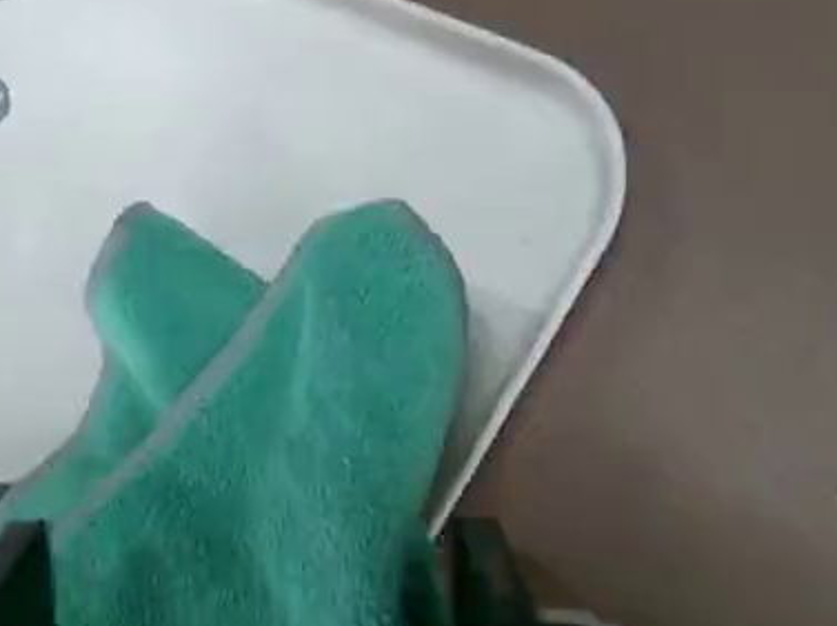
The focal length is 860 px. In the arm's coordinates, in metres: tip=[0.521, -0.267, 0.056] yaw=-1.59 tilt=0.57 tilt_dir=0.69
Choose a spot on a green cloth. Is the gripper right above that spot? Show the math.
Green cloth: at (280, 453)
Spot straight below the gripper: (257, 537)
Gap right in the picture ≈ 0.002 m
Gap up in the picture ≈ 0.015 m
Picture right, in the arm's axes = (cos(yaw), sin(yaw)) = (cos(-1.59), sin(-1.59)) = (-0.019, -1.000)
Picture up, in the arm's axes = (-sin(yaw), cos(yaw)) = (1.000, -0.019)
Move = gap right * picture right + gap up * picture up = 0.002 * (-0.019, -1.000) + 0.015 * (1.000, -0.019) = (0.015, -0.002) m
Goal = tip + move = (0.521, -0.267) + (0.015, -0.002) = (0.536, -0.269) m
Length of the move = sqrt(0.015^2 + (-0.002)^2) = 0.015 m
Lined up (within 0.02 m)? 0.015 < 0.02, so yes
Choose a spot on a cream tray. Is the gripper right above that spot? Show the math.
Cream tray: at (38, 145)
Spot straight below the gripper: (257, 537)
Gap right in the picture ≈ -0.103 m
Gap up in the picture ≈ 0.115 m
Picture right, in the arm's axes = (cos(yaw), sin(yaw)) = (cos(-1.59), sin(-1.59)) = (-0.019, -1.000)
Picture up, in the arm's axes = (-sin(yaw), cos(yaw)) = (1.000, -0.019)
Move = gap right * picture right + gap up * picture up = -0.103 * (-0.019, -1.000) + 0.115 * (1.000, -0.019) = (0.117, 0.101) m
Goal = tip + move = (0.521, -0.267) + (0.117, 0.101) = (0.638, -0.166) m
Length of the move = sqrt(0.117^2 + 0.101^2) = 0.155 m
Lined up (within 0.02 m)? 0.155 >= 0.02, so no
